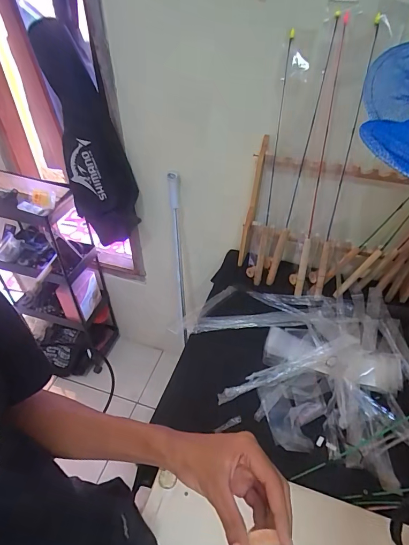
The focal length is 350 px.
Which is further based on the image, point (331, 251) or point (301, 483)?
point (331, 251)

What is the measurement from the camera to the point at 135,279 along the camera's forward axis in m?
1.361

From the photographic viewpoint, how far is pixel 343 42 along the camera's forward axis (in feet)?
2.622

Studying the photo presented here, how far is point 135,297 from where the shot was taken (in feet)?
4.688

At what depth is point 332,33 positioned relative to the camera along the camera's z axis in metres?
0.752

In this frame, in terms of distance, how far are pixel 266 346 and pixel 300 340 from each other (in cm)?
8.8

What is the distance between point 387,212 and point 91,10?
83.1 centimetres

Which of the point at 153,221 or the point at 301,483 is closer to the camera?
the point at 301,483

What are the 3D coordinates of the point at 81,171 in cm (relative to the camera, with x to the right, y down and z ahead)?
(-34.0, -27.8, 95.0)

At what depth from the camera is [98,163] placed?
946mm

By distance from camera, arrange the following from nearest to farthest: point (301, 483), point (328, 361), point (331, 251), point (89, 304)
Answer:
point (301, 483) → point (328, 361) → point (331, 251) → point (89, 304)

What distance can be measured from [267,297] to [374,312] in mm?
264

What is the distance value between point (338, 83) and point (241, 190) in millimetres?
350

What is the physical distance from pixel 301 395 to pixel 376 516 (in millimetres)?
233

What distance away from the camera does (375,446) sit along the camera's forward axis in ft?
2.150

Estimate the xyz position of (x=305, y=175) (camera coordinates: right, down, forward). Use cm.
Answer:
(24.7, -23.6, 83.9)

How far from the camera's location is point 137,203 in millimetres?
1078

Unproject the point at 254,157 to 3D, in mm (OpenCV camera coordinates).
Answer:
(125, -291, 872)

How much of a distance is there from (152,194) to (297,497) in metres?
0.828

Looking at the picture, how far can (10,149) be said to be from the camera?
1.171m

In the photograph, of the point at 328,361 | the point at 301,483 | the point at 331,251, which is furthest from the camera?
the point at 331,251

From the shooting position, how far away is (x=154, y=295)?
54.40 inches

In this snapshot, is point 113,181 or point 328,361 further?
point 113,181
